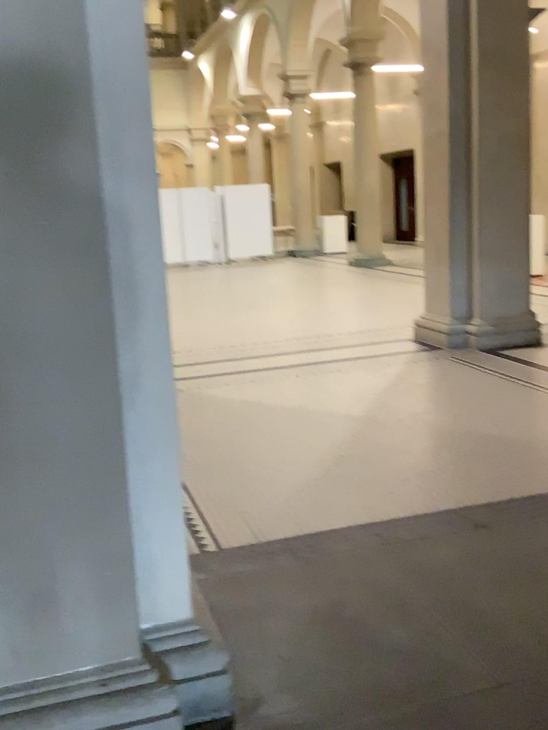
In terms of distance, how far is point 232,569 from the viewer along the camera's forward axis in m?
3.39

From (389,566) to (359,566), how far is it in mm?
123

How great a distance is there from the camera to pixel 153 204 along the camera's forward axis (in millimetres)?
2230

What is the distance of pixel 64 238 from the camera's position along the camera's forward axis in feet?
6.64

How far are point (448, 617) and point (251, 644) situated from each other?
2.37ft

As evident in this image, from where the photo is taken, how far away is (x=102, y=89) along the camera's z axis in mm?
2080

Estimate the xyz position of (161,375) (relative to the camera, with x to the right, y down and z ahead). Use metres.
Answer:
(-0.34, 0.03, 2.39)

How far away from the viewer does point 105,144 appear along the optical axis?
212 centimetres

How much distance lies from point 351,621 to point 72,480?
4.29 ft

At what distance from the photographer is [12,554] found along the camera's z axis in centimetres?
214

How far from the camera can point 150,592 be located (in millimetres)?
2407

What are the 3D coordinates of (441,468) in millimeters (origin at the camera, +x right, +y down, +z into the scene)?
(921, 572, 4422)

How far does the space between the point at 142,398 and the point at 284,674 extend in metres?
1.06

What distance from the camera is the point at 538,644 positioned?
274cm

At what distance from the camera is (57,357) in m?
2.07

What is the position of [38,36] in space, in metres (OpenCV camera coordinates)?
(-0.58, -0.81, 1.91)
